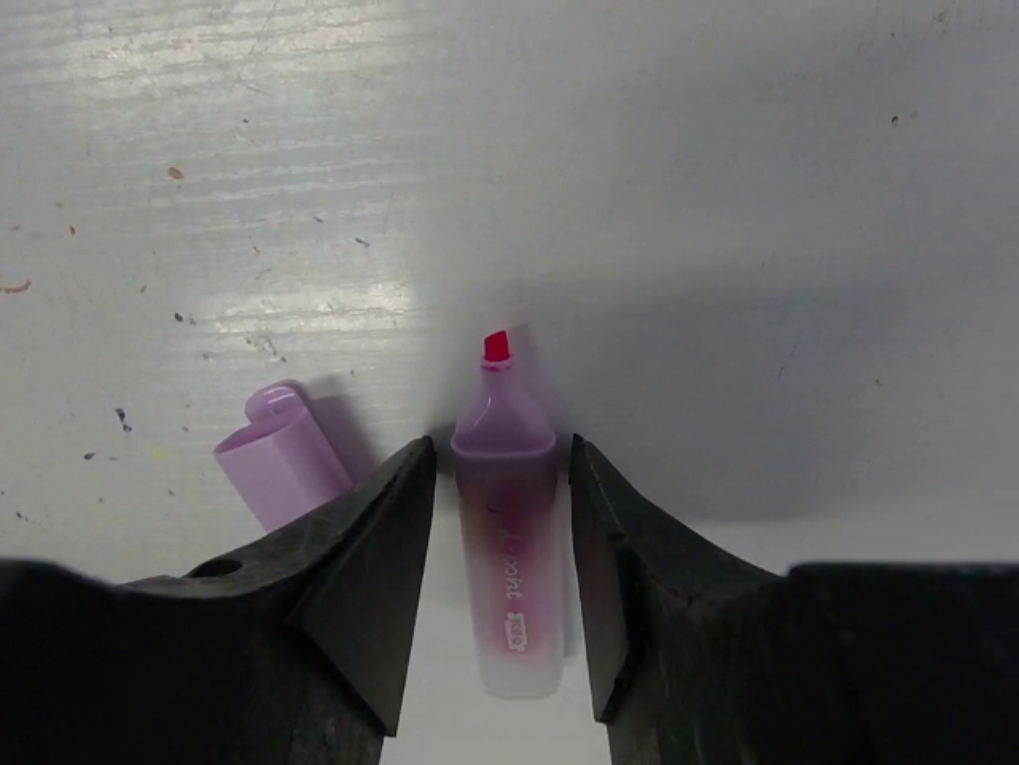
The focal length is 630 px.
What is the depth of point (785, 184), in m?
0.122
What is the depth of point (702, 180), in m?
0.123
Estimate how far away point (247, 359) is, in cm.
14.3
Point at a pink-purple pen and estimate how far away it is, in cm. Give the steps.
Pixel: (507, 544)
Edges: (462, 522), (558, 510)
Size in pixels = sqrt((558 - 462)^2 + (522 - 510)^2) = 97 px
Actual size ≈ 2.3 cm
Distance = focal length * actual size / size in pixels = 630 * 2.3 / 97 = 14.9 cm
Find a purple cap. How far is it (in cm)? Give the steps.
Pixel: (284, 455)
Edges: (232, 486), (320, 430)
Size in pixels = sqrt((320 - 232)^2 + (486 - 430)^2) = 104 px
Actual size ≈ 2.3 cm
Distance = focal length * actual size / size in pixels = 630 * 2.3 / 104 = 13.9 cm
